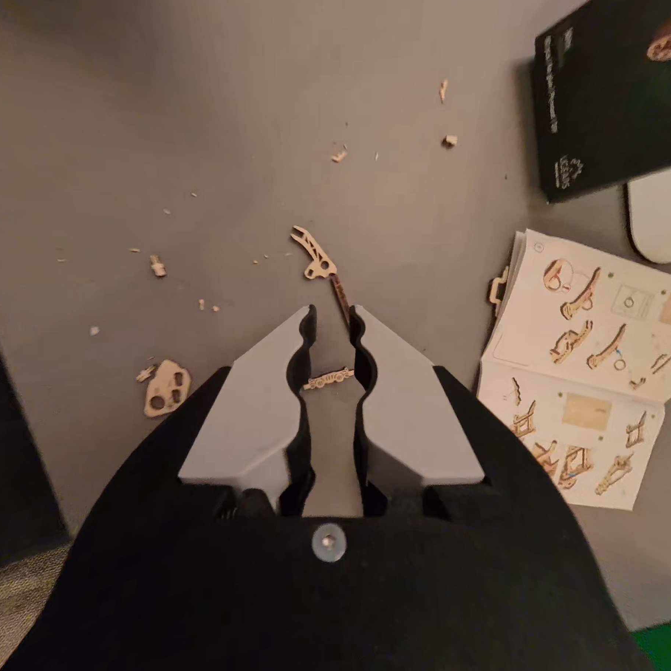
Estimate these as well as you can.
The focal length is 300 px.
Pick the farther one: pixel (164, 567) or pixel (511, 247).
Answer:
pixel (511, 247)
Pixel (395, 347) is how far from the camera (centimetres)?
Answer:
10.3
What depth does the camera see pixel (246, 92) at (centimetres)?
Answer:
16.1
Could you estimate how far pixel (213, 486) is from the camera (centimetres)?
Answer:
6.1
